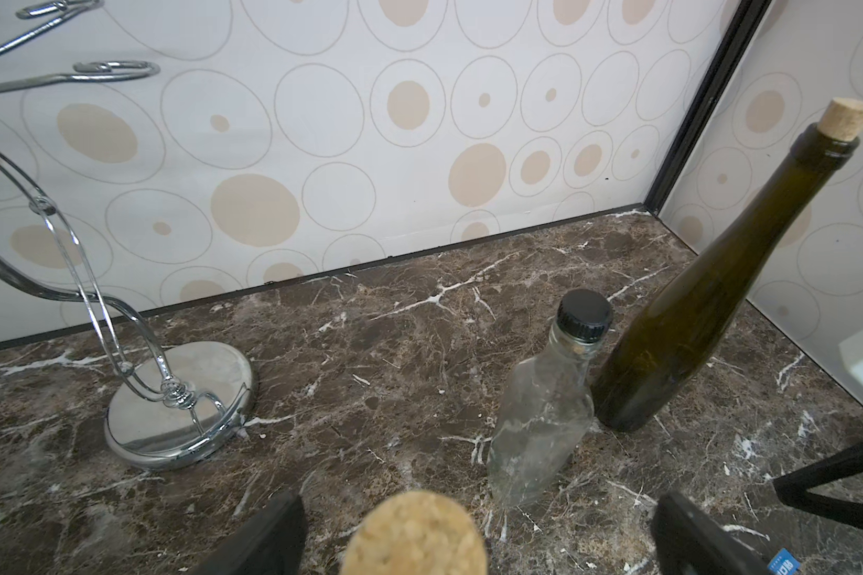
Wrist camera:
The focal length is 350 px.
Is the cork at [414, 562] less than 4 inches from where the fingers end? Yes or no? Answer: yes
